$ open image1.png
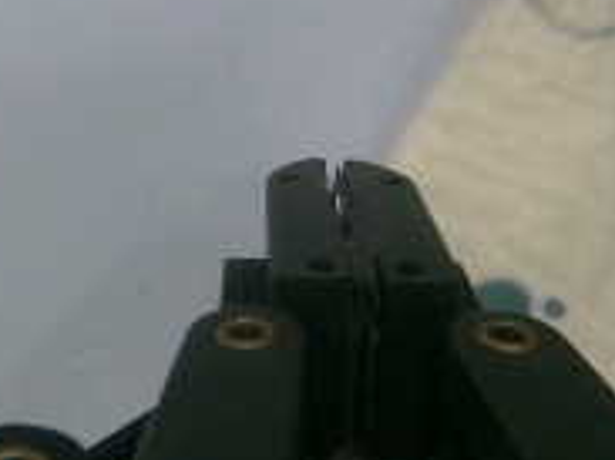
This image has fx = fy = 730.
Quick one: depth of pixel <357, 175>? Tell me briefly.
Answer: About 11.0cm.
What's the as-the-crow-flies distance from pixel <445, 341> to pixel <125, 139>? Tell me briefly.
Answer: 7.8cm
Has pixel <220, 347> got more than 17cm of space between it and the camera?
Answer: No
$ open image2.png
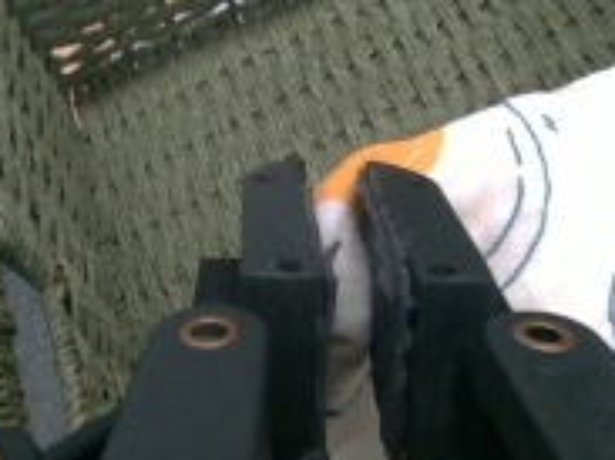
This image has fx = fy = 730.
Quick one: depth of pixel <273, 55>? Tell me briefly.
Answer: I'd say 31.4cm.
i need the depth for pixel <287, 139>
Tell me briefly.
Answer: 29.0cm.
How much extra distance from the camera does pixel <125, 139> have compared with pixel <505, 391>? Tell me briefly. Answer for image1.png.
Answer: Pixel <125, 139> is 6.3cm farther back.
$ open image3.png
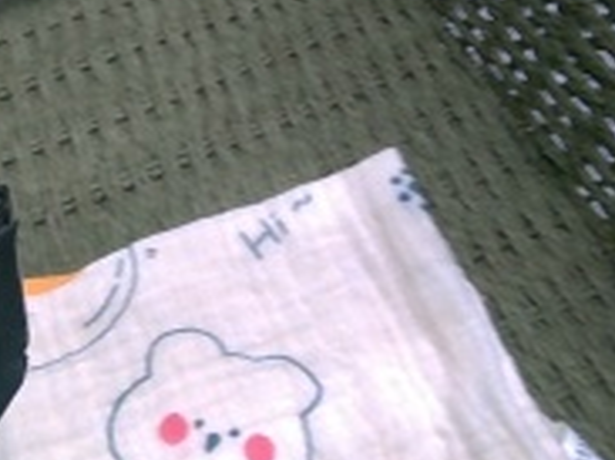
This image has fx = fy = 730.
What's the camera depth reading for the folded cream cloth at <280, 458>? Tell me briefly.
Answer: It's about 18.9cm away.
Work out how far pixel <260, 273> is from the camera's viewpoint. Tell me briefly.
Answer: Looks like 21.2cm.
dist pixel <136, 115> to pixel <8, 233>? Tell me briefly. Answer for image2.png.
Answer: Just about 13.9cm.
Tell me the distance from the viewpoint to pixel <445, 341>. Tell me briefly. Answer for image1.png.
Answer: Its depth is about 7.8cm.
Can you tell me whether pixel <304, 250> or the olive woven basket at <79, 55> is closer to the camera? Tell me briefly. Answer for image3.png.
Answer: Pixel <304, 250> is nearer the lens.
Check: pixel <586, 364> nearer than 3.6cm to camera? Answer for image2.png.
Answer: No
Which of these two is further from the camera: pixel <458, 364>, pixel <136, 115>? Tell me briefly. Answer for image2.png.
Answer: Pixel <136, 115> is deeper.
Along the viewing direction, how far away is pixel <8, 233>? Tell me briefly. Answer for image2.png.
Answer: The camera is 18.3cm from pixel <8, 233>.
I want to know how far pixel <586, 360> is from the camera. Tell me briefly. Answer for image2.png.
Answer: About 7.1cm from the camera.
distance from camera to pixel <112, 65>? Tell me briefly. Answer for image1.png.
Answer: The depth is 14.1cm.
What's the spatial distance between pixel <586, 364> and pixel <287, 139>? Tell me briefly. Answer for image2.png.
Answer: roughly 22.8cm
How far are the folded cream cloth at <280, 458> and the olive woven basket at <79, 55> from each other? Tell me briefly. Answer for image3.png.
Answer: roughly 17.3cm
